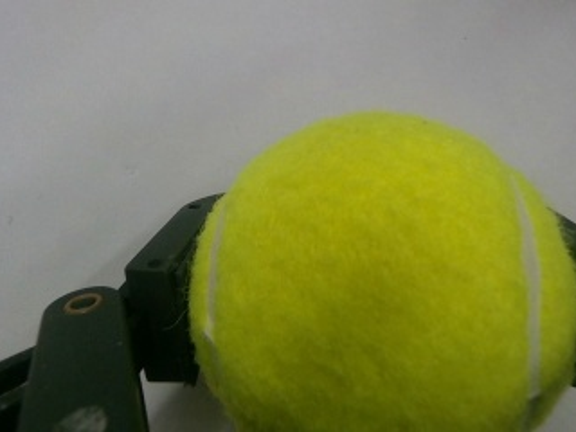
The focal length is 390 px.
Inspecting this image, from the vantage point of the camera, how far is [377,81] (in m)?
0.145

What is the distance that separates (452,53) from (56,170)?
0.490ft

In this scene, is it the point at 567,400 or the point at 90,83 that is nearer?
the point at 567,400

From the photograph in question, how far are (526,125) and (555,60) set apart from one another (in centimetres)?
4.2

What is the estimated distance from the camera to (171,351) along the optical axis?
0.246ft

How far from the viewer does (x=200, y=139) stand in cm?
13.1

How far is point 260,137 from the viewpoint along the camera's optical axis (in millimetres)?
132

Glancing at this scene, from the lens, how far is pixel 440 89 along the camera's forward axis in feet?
0.474

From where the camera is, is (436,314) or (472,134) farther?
(472,134)

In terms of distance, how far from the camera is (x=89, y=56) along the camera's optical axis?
0.477 feet

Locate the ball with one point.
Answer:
(384, 278)

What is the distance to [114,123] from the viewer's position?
0.133 m

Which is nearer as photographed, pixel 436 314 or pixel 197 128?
pixel 436 314

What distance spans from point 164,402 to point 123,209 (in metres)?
0.057

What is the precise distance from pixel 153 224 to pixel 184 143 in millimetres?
30

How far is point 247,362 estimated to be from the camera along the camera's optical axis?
0.059 m

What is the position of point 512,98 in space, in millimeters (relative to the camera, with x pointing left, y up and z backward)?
(-87, 46, -144)

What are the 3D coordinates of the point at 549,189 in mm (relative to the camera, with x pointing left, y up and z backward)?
(-90, 9, -126)
